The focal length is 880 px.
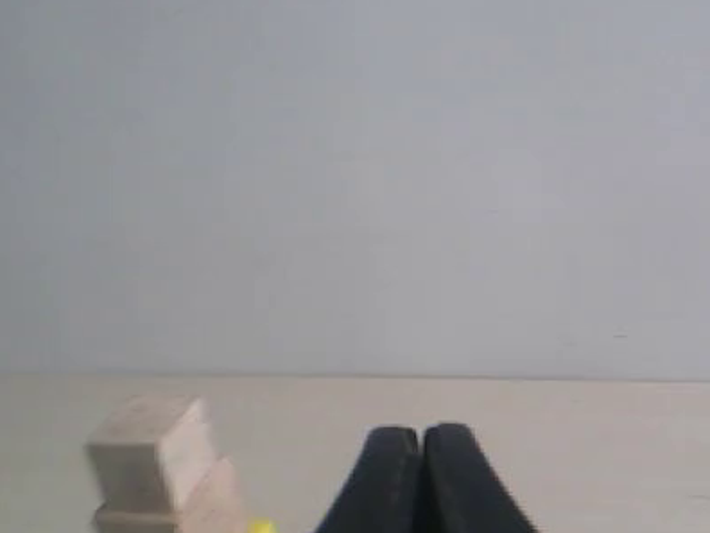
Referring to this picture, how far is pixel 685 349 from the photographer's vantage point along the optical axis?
720 mm

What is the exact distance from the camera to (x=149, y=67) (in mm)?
791

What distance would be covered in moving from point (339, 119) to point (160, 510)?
40.7 centimetres

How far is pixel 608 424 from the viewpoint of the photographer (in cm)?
71.0

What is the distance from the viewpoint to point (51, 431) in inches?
35.43

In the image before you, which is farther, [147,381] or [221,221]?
[147,381]

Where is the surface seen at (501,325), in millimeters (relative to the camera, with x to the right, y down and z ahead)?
(130, 53, 778)

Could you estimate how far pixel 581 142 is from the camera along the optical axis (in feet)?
2.204

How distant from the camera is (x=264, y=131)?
77.8 centimetres

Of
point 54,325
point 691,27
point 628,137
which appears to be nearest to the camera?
point 691,27

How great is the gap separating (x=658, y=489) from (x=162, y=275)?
1.691 ft

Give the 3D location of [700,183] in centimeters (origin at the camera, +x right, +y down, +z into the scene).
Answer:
(26.0, -6.2, 65.2)

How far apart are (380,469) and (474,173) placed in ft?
2.077

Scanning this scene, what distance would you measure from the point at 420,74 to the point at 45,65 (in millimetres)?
363

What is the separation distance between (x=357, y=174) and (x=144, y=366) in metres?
0.361

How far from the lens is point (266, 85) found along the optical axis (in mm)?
755

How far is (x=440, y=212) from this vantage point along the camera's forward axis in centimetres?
74.9

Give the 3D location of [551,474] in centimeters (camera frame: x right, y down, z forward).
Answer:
(14.9, 15.8, 67.0)

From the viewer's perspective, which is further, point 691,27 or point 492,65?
point 492,65

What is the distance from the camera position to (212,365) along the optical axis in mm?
933

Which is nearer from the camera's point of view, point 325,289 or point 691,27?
point 691,27

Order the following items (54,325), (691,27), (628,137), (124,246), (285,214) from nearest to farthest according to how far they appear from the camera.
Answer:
(691,27) < (628,137) < (285,214) < (124,246) < (54,325)

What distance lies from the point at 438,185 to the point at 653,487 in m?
0.289
